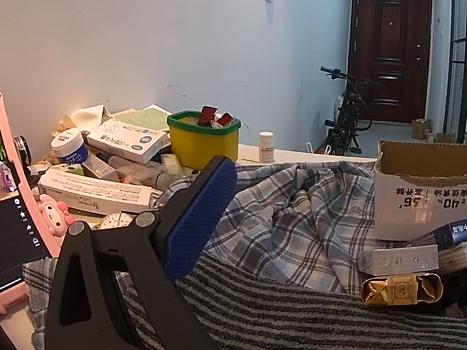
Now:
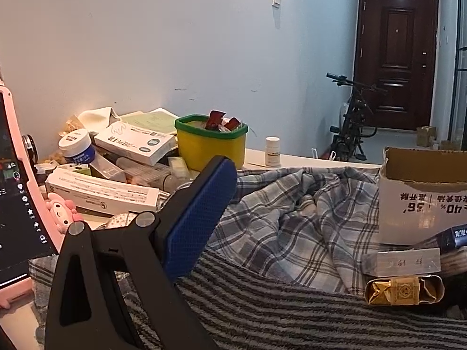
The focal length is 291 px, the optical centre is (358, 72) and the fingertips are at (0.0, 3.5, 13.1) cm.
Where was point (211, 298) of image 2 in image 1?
[203, 300]
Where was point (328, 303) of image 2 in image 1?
[324, 304]
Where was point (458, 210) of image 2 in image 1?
[455, 205]
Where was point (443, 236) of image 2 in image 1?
[441, 232]
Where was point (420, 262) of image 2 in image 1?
[418, 260]
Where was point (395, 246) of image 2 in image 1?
[392, 242]
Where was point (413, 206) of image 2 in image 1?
[409, 201]
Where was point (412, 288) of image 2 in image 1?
[409, 288]
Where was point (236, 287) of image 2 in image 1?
[228, 288]
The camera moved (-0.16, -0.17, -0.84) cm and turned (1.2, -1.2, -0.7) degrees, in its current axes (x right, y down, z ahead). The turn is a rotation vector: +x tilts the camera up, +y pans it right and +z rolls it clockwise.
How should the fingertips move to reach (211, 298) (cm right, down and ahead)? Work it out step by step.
In image 1: (203, 300)
Lens distortion: too large to triangulate
Estimated depth ≈ 14.4 cm
Right of the camera ≈ -10.8 cm
Down from the camera ≈ 16.6 cm
From the fingertips = (right, down, depth) - fingertips = (-10.8, 16.6, 14.4) - (0.0, 3.5, 13.1) = (-10.8, 13.1, 1.3) cm
Between the fingers? no
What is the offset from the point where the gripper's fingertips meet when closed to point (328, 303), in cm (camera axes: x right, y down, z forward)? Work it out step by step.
In image 1: (324, 304)
Lens distortion: large, but it has little effect on this depth
Without the rotation = (324, 304) rotated by (-1.2, 1.2, 0.7) degrees = (327, 313)
Parallax in y = 313 - 303 = 10 px
Pixels from centre = 313 - 72 = 241 px
Depth = (focal length × move down - pixels from centre × move ahead) / parallax = (291 × (-0.17) - 241 × (-0.84)) / 10 = (-49.47 - (-202.44)) / 10 = 152.97 / 10 = 15.3 cm
Right of the camera ≈ -2.0 cm
Down from the camera ≈ 15.9 cm
From the fingertips = (right, down, depth) - fingertips = (-2.0, 15.9, 15.3) - (0.0, 3.5, 13.1) = (-2.0, 12.4, 2.2) cm
Between the fingers? no
